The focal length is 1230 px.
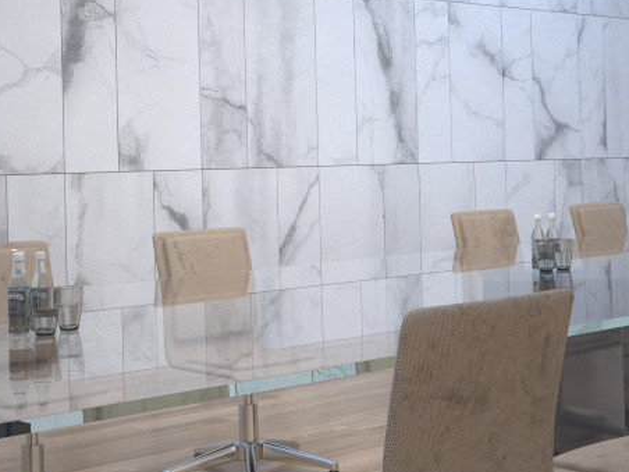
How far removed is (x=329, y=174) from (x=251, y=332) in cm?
552

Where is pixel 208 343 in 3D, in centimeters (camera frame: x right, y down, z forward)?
(-26, 26, 304)

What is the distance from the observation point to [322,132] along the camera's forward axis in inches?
340

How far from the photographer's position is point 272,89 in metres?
8.33

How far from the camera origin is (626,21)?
10990mm

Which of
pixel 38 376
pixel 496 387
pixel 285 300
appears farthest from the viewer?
pixel 285 300

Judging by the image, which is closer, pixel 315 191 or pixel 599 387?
pixel 599 387

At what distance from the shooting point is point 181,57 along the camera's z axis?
7.84 meters

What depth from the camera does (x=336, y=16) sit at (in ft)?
28.5

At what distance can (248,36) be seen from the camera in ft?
26.9

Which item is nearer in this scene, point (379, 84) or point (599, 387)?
point (599, 387)

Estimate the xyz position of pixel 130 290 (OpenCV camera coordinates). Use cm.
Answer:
(-65, 19, 441)

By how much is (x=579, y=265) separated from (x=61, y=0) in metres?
3.77

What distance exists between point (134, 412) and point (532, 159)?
8176 millimetres

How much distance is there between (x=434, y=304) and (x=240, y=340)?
0.86 metres

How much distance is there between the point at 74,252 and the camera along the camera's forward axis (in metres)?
7.38

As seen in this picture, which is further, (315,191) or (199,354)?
(315,191)

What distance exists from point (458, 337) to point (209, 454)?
294 centimetres

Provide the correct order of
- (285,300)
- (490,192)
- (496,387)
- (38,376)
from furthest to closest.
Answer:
(490,192)
(285,300)
(38,376)
(496,387)

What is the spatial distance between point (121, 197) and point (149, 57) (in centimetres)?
89

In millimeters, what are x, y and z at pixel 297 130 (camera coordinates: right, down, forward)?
(-120, -731, 8484)

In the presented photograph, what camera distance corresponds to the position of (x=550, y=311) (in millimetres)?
2523

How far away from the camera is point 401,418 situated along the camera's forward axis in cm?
232
